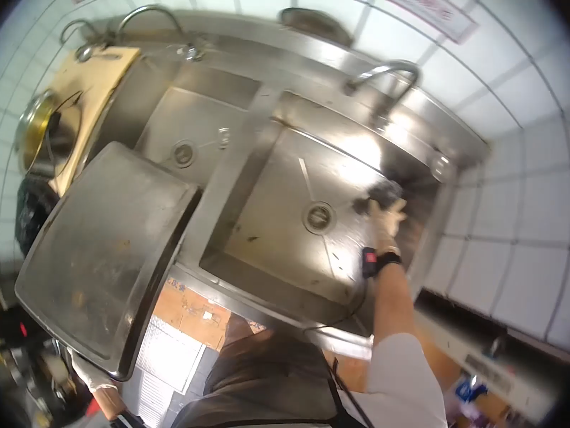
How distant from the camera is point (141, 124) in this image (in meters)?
0.724

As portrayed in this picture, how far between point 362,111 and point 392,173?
31.8cm

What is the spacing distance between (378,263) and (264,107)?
1.567 feet

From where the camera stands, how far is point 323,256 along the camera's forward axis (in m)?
0.742

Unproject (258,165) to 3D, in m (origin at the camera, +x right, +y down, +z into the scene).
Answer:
(-0.088, -0.161, 0.714)

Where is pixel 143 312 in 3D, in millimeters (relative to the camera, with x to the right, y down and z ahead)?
(-303, 214, 366)

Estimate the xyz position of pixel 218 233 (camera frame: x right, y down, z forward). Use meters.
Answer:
(-0.227, 0.066, 0.720)

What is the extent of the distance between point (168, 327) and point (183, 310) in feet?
0.656

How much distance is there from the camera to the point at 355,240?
746 millimetres

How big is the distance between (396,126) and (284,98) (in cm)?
29.8

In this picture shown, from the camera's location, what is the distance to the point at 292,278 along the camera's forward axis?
2.430 feet

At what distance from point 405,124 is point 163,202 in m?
0.650

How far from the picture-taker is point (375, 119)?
1.563 ft

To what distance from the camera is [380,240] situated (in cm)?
49.5

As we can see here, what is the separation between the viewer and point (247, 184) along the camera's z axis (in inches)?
28.13

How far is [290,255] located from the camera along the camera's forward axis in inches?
29.48

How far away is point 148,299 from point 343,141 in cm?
73.6

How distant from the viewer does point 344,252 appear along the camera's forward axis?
740 mm
